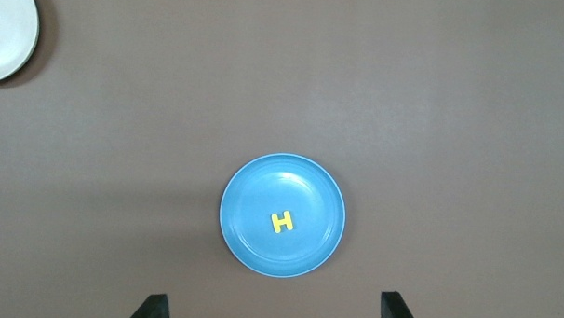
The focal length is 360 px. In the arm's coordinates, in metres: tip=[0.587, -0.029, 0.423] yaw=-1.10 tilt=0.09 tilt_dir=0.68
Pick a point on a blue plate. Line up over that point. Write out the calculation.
Blue plate: at (307, 179)
Going straight down, the gripper lands at: (295, 196)
Offset right in the picture ≈ 0.019 m
Offset up in the picture ≈ 0.027 m
Picture right, in the arm's axes = (cos(yaw), sin(yaw)) = (cos(-1.10), sin(-1.10)) = (0.454, -0.891)
Picture up, in the arm's axes = (-sin(yaw), cos(yaw)) = (0.891, 0.454)
Move = offset right · picture right + offset up · picture up = 0.019 · (0.454, -0.891) + 0.027 · (0.891, 0.454) = (0.033, -0.005) m
New position = tip + move = (0.587, -0.029) + (0.033, -0.005) = (0.620, -0.034) m
Distance to move = √(0.033² + (-0.005)²) = 0.033 m
Lined up to begin with (within 0.02 m)? 0.033 ≥ 0.02, so no
